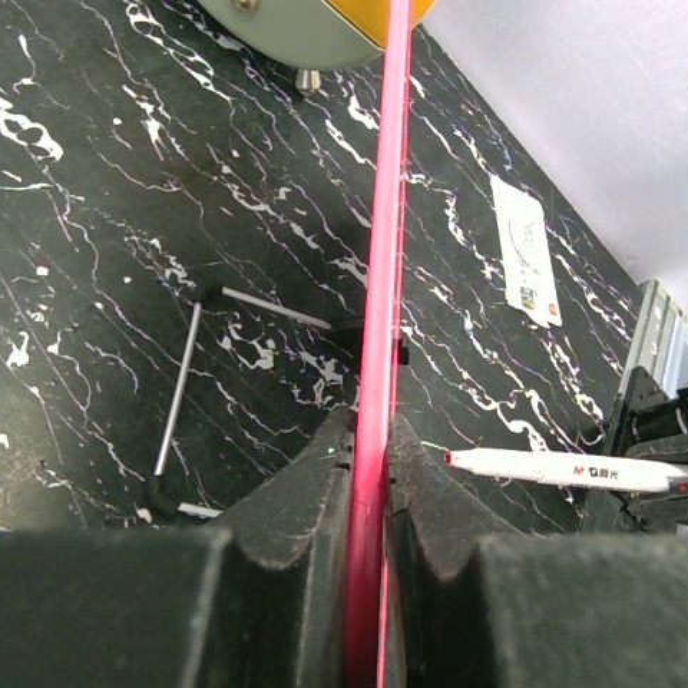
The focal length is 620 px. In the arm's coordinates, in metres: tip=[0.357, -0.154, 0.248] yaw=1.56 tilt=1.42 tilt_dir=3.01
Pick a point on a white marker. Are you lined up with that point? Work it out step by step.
White marker: at (618, 473)
Spot straight below the gripper: (89, 561)
Offset right in the picture ≈ 0.092 m
Offset up in the picture ≈ 0.004 m
Picture right, in the arm's axes = (cos(yaw), sin(yaw)) = (cos(1.56), sin(1.56)) = (0.011, 1.000)
Picture up, in the arm's axes = (-sin(yaw), cos(yaw)) = (-1.000, 0.011)
Move = offset right * picture right + offset up * picture up = 0.092 * (0.011, 1.000) + 0.004 * (-1.000, 0.011) = (-0.003, 0.092) m
Goal = tip + move = (0.357, -0.154) + (-0.003, 0.092) = (0.354, -0.062) m
Length of the move = sqrt((-0.003)^2 + 0.092^2) = 0.092 m
Lined up (within 0.02 m)? 0.092 >= 0.02, so no
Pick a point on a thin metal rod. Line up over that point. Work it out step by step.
Thin metal rod: at (184, 371)
Spot straight below the gripper: (89, 561)
Offset right in the picture ≈ 0.031 m
Offset up in the picture ≈ 0.117 m
Picture right, in the arm's axes = (cos(yaw), sin(yaw)) = (cos(1.56), sin(1.56)) = (0.011, 1.000)
Picture up, in the arm's axes = (-sin(yaw), cos(yaw)) = (-1.000, 0.011)
Move = offset right * picture right + offset up * picture up = 0.031 * (0.011, 1.000) + 0.117 * (-1.000, 0.011) = (-0.117, 0.032) m
Goal = tip + move = (0.357, -0.154) + (-0.117, 0.032) = (0.240, -0.122) m
Length of the move = sqrt((-0.117)^2 + 0.032^2) = 0.121 m
Lined up already (within 0.02 m)? 0.121 >= 0.02, so no
